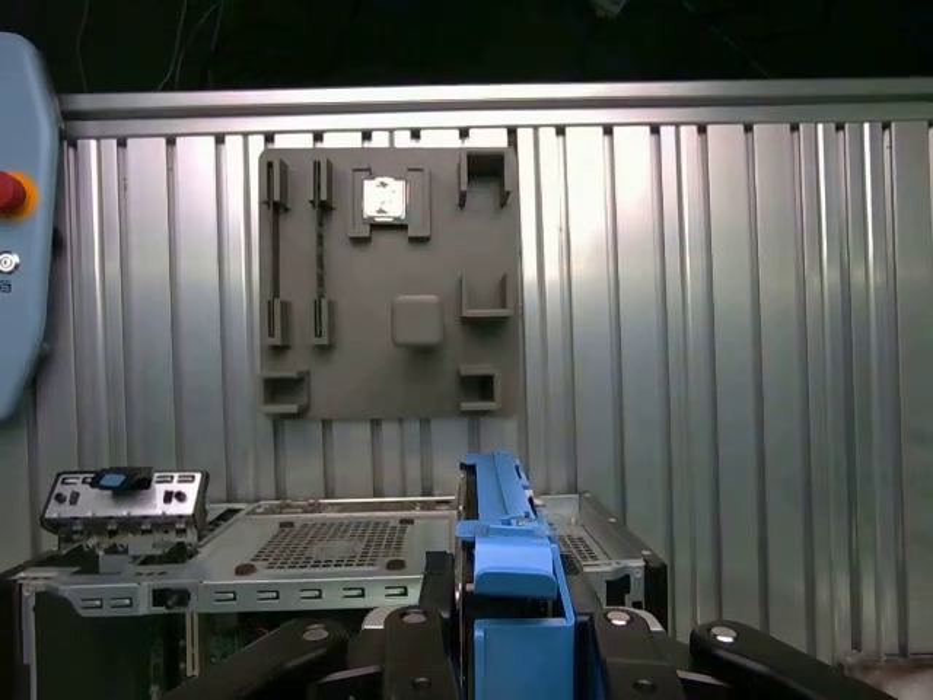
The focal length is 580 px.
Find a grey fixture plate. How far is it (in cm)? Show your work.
Location: (392, 276)
Edge pixels: (388, 147), (392, 417)
Span in the image = sqrt((392 - 388)^2 + (417 - 147)^2) = 270 px
True span: about 21.5 cm
Depth = focal length * true span / span in the image = 580 * 21.5 / 270 = 46.2 cm
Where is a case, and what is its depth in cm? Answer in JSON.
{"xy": [365, 549], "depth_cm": 34.0}
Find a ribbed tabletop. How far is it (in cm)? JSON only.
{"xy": [729, 365], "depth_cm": 47.5}
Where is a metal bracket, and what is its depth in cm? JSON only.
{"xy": [123, 496], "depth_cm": 33.4}
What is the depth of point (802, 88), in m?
0.48
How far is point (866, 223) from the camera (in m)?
0.48
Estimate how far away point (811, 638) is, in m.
0.48
